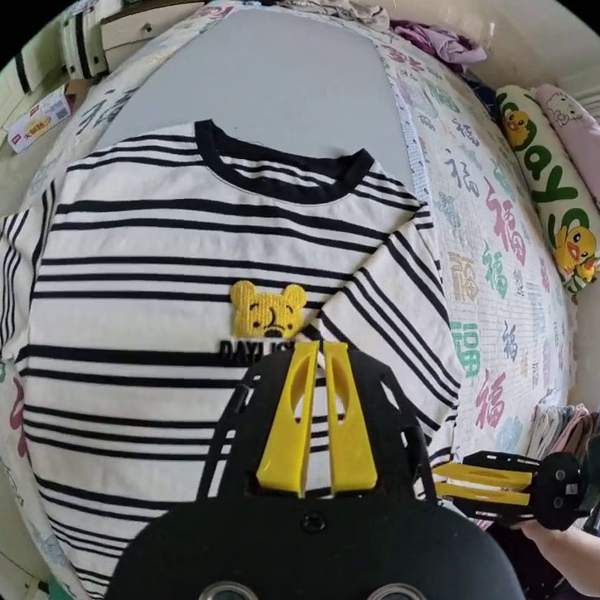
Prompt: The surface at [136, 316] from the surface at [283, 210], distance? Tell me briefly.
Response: roughly 152 mm

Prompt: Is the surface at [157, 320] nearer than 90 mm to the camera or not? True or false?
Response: False

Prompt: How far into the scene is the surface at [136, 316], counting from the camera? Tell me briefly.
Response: Approximately 159 mm.

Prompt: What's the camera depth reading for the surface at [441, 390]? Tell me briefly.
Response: 220 mm from the camera.

